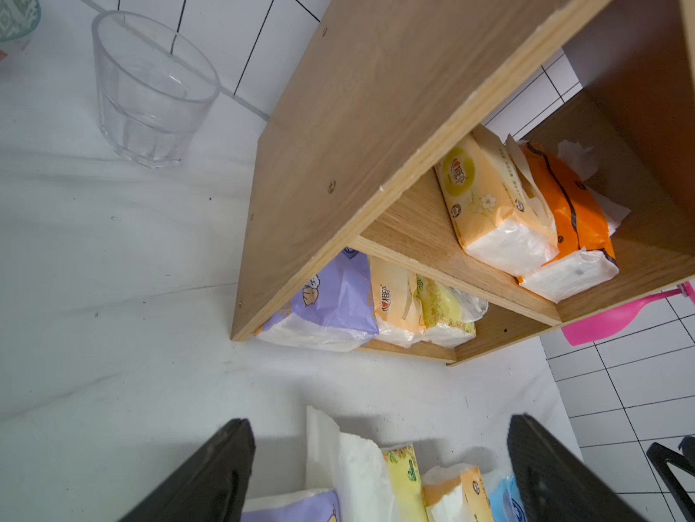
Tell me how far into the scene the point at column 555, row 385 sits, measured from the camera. Roughly 64.2cm.
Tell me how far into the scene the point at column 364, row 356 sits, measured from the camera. Roughly 34.8cm.
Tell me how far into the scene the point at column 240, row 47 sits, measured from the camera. Roughly 39.4cm.
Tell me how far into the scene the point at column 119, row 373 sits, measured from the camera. Roughly 21.4cm.
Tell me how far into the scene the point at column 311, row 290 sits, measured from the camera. Roughly 25.3cm.
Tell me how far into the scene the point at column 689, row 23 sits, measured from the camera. Roughly 9.2cm.
